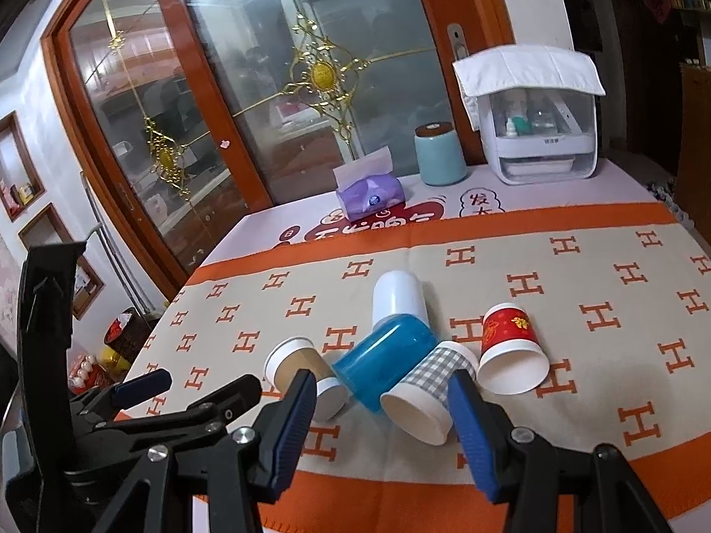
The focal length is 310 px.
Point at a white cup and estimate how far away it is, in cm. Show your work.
Position in the image: (399, 291)
Edges: (373, 300), (423, 297)
Size in the image = sqrt((423 - 373)^2 + (300 - 297)^2) = 50 px
True size: about 6.3 cm
Distance from the camera = focal length * true size / size in the image = 310 * 6.3 / 50 = 39.1 cm
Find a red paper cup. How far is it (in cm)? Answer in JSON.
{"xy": [515, 365], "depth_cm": 29.2}
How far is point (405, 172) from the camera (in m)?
0.826
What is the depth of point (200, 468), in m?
0.068
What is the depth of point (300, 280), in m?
0.550
